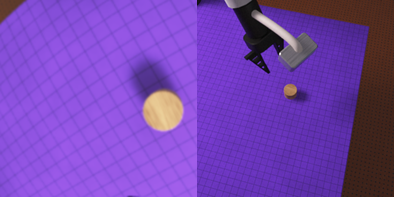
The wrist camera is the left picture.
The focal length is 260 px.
Depth-wise, the spot at pixel (9,51) exceeds the spot at pixel (148,135) by 1.6 inches.
Ranking the spot at pixel (41,41) and the cylinder at (162,110) by depth, the farther comes out as the spot at pixel (41,41).
The real-world distance between the cylinder at (162,110) and the spot at pixel (148,135) is approximately 1.7 inches.
The spot at pixel (69,168) appears at a camera distance of 11.3 inches.
The spot at pixel (88,181) appears at a camera distance of 11.1 inches.
